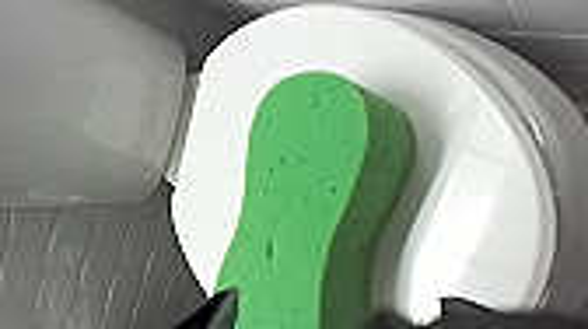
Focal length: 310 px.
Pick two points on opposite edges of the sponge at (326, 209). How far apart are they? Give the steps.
Physical size ≈ 11.3 cm
Edge pixels: (247, 192), (384, 222)
Apparent size = √((384 − 247)² + (222 − 192)²) = 140 px
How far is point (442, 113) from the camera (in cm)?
20.4
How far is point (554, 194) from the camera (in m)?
0.169
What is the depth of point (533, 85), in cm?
20.2
